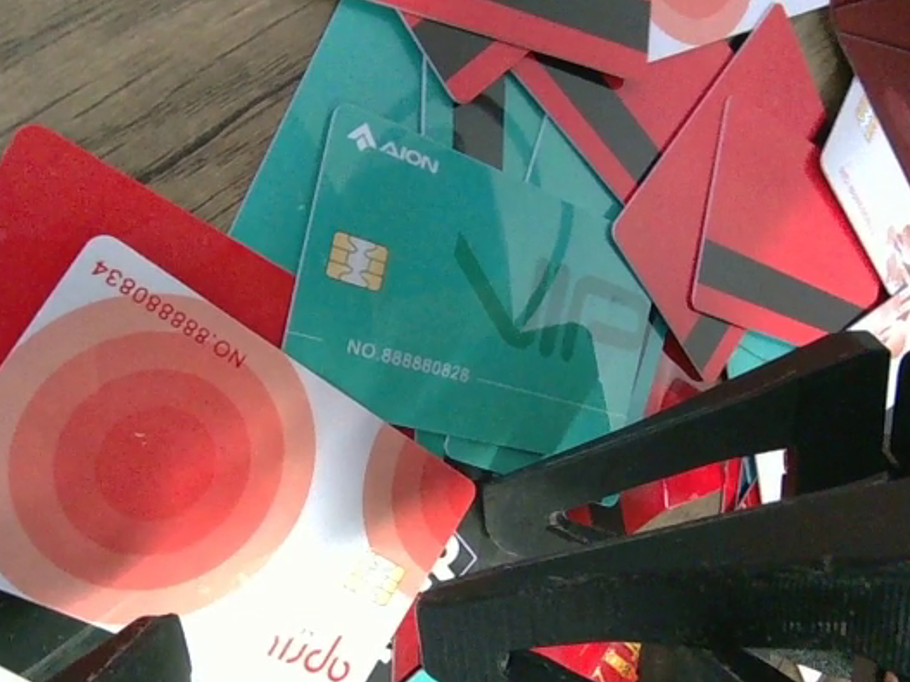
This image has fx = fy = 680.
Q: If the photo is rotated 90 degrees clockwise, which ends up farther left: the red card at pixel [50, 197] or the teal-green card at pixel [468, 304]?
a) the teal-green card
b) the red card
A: a)
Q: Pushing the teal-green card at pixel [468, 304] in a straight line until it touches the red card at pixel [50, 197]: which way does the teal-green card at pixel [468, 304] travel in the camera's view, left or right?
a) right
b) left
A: b)
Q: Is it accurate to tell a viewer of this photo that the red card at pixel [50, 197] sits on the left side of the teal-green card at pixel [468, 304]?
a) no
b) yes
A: b)
